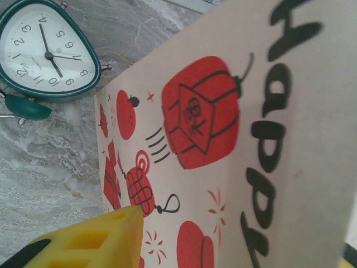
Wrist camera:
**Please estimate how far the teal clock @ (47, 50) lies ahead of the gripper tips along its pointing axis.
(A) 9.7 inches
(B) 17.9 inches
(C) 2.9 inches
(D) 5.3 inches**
(D)

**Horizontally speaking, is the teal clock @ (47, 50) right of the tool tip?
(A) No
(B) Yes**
(A)

